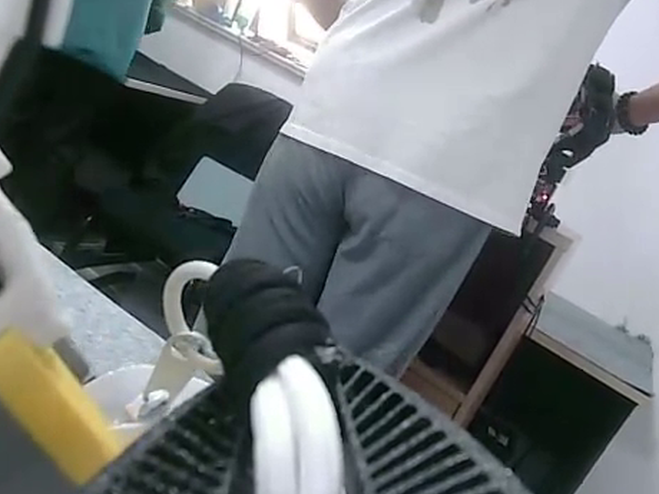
Between the point at [482, 282] and the point at [570, 196], the object deeper in the scene is the point at [570, 196].
The segment joining the point at [249, 171] and the point at [361, 279] has a length of 0.96 m.
The depth at the point at [361, 279] is 0.83 m.
A straight line from the point at [632, 199] to the point at [570, 196] would be 0.15 m long.
